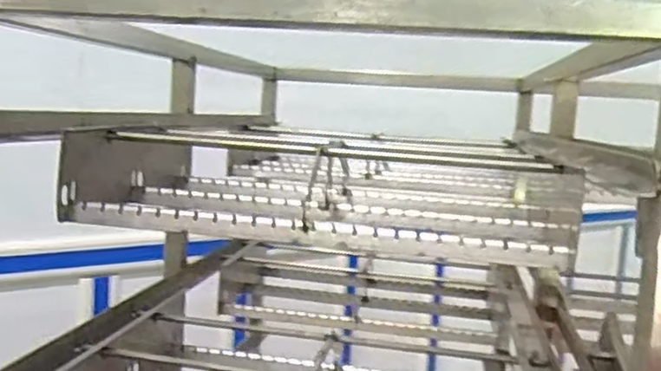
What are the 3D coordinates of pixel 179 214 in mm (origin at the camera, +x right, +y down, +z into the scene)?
(-93, 18, 411)

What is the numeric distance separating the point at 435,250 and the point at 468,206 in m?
0.17

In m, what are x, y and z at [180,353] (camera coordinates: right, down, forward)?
(-0.135, 0.151, 0.599)

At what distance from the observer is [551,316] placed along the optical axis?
60.7 cm

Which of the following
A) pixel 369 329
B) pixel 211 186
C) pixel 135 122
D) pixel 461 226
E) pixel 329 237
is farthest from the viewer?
pixel 369 329

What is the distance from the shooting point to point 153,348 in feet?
1.89

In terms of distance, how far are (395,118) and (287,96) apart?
34.8cm

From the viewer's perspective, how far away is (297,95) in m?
1.83

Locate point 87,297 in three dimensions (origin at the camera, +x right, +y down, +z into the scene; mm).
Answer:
(-594, 274, 1621)

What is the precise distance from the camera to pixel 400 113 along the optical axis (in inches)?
78.31

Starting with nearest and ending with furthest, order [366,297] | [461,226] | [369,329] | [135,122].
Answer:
[461,226] < [135,122] < [369,329] < [366,297]

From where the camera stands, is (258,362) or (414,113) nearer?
(258,362)

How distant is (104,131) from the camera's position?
457 mm

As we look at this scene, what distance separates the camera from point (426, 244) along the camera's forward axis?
37.9 cm

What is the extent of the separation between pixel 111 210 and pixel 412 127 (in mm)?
1636

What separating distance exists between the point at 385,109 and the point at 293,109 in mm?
303

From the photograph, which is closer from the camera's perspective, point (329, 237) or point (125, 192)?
point (329, 237)

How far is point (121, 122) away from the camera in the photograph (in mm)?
507

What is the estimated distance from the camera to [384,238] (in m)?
0.39

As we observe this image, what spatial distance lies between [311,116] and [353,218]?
4.709ft

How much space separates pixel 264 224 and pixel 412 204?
0.19m

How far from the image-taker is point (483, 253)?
1.232ft

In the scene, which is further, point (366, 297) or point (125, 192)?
point (366, 297)
